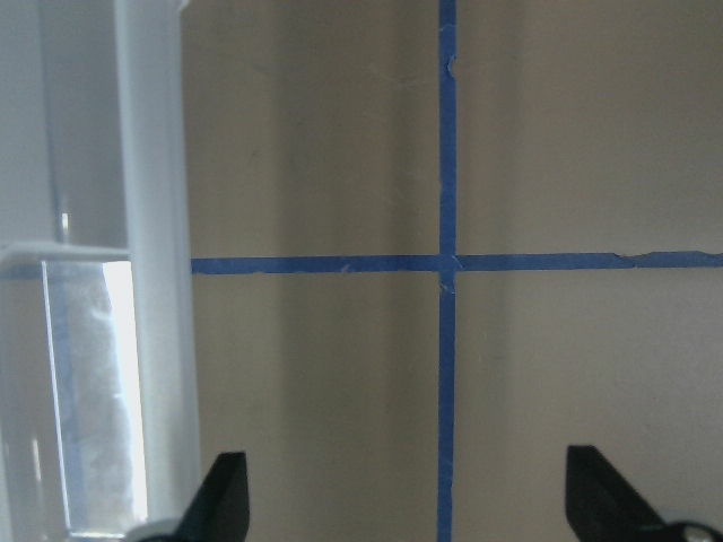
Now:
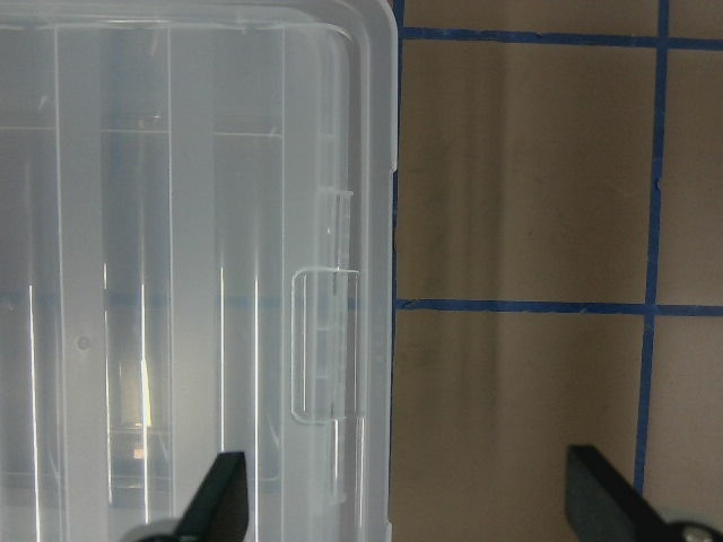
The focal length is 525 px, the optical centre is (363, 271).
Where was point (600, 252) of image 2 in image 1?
[366, 179]
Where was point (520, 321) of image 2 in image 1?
[252, 287]
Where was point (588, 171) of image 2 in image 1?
[338, 51]
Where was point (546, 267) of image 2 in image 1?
[285, 204]
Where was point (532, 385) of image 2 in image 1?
[279, 379]
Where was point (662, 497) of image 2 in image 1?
[479, 526]
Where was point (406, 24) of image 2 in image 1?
out of view
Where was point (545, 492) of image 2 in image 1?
[310, 525]
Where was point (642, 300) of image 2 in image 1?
[435, 250]
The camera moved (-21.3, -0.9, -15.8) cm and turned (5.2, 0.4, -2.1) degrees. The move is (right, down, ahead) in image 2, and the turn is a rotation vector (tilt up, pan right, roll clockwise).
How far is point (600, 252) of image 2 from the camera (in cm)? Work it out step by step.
Same point in image 1: (366, 179)
Lens distortion: small
With the camera's turn undone = (366, 179) rotated by (-5.2, -0.4, 2.1) degrees = (365, 228)
Disparity in x = 365 - 600 = -235 px
Pixels from centre = 365 - 363 = 2 px
Depth = (focal length × move right - pixels from centre × move ahead) / disparity = (525 × (-21.3) - 2 × (-15.8)) / (-235) = (-11182.5 - (-31.6)) / (-235) = -11150.9 / (-235) = 47.5 cm
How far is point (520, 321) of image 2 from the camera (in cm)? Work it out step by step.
Same point in image 1: (252, 287)
Lens distortion: small
With the camera's turn undone = (252, 287) rotated by (-5.2, -0.4, 2.1) degrees = (246, 331)
Disparity in x = 246 - 520 = -274 px
Pixels from centre = 246 - 363 = -117 px
Depth = (focal length × move right - pixels from centre × move ahead) / disparity = (525 × (-21.3) - (-117) × (-15.8)) / (-274) = (-11182.5 - 1848.6) / (-274) = -13031.1 / (-274) = 47.6 cm
